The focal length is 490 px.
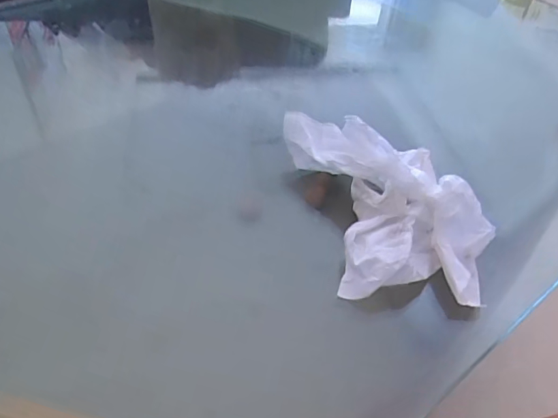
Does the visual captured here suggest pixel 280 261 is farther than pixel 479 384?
No

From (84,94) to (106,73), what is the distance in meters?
0.16

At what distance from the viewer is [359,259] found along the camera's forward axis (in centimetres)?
41.9

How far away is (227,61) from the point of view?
1385mm

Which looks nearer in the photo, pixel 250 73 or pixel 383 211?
pixel 383 211

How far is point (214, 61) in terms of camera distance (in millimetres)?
1380

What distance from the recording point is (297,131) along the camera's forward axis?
51.8 cm

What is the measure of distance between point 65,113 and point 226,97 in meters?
0.64

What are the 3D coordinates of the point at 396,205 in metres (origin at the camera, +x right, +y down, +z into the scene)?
(0.111, -0.003, 0.456)

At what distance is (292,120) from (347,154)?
8.1 cm

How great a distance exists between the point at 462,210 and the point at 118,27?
122.5 centimetres

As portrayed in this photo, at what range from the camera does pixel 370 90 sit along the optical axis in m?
1.87

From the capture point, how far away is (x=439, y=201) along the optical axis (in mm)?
435

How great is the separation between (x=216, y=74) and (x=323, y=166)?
105.9cm

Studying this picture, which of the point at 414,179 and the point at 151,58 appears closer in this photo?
the point at 414,179

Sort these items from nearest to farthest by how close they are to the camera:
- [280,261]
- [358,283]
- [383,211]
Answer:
[358,283] < [383,211] < [280,261]

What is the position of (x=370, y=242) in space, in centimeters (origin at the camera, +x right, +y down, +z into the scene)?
(8.2, 3.0, 43.3)

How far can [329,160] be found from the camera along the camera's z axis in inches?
19.29

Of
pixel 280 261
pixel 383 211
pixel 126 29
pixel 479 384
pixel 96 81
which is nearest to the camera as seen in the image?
pixel 383 211

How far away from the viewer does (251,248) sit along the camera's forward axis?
1.12m

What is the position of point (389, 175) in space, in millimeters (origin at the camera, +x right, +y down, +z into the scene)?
(103, -31, 452)

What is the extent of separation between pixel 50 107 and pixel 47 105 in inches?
0.61

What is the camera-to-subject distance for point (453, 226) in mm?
435
